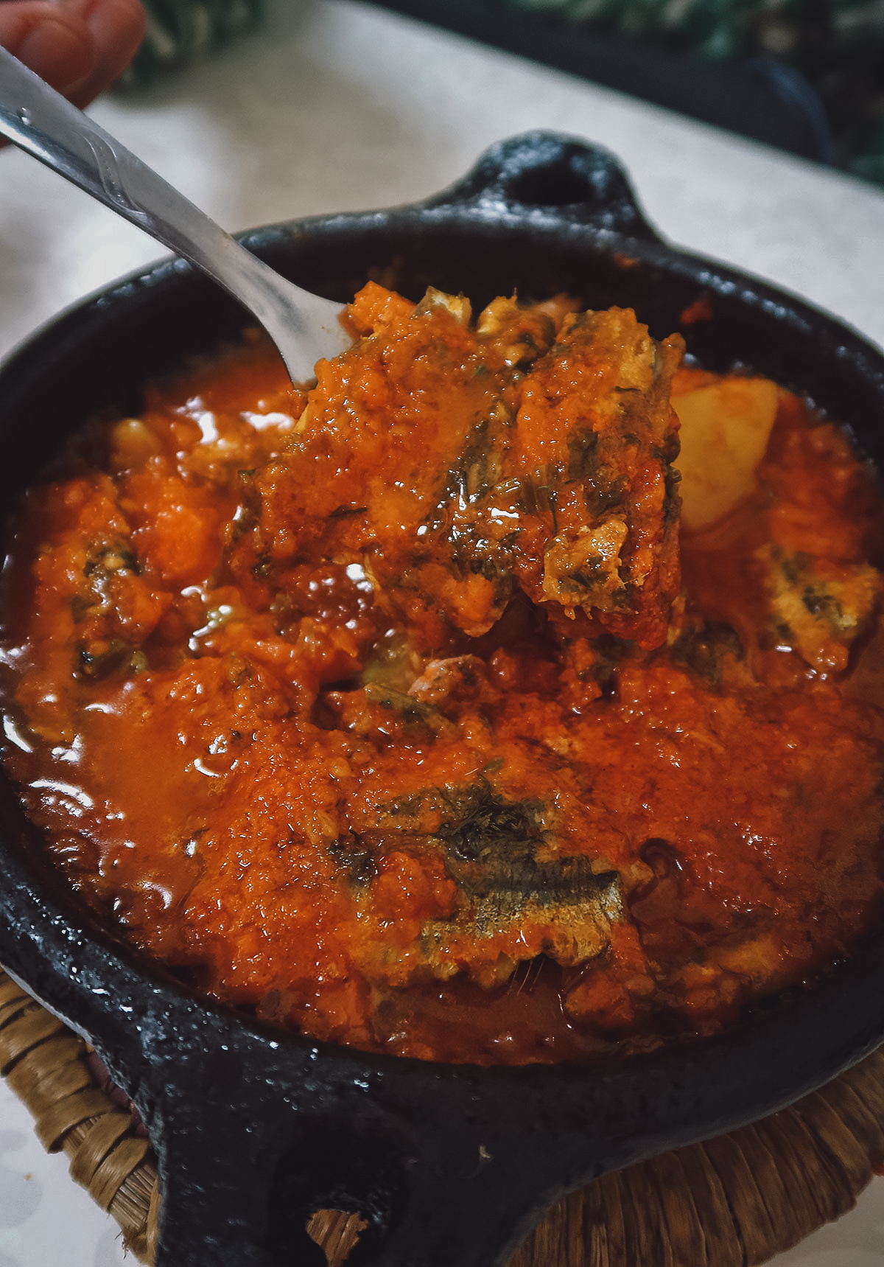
From end to end, how long is the cast iron pan handle @ 551,186 in centimetres?
=> About 5.6 centimetres
